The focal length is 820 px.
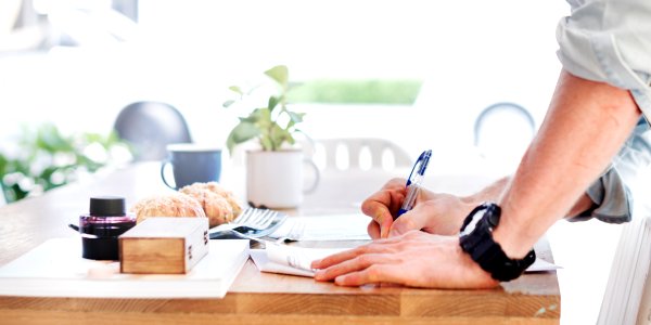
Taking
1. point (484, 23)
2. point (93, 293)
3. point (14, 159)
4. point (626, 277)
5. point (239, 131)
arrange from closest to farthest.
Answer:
point (93, 293)
point (626, 277)
point (239, 131)
point (14, 159)
point (484, 23)

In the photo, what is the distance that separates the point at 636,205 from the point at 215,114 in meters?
5.26

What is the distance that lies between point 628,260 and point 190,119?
5.24m

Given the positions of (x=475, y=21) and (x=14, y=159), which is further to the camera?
(x=475, y=21)

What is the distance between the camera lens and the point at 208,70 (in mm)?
7672

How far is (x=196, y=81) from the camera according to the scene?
23.8 ft

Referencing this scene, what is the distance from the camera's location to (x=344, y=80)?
11734 millimetres

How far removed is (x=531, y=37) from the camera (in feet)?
23.3

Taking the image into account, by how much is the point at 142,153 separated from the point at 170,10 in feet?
10.5

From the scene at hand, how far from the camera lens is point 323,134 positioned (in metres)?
6.82

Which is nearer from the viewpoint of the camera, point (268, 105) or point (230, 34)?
point (268, 105)

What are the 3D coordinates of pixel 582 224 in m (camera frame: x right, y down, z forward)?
(0.70, 0.17, 2.24)

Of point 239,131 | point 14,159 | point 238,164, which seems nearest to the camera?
point 239,131

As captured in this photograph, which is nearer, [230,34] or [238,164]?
[238,164]

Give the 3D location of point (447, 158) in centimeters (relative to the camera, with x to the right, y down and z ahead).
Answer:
(37, -1, 252)

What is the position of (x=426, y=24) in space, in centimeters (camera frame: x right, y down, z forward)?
(115, -157, 935)

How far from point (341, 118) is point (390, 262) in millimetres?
7289

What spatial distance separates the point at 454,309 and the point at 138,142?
4.23 metres

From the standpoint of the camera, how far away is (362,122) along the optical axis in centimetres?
800

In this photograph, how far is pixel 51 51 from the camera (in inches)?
248

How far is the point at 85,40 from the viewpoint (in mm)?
6383

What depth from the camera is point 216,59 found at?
26.0 feet

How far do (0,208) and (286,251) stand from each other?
0.86 metres
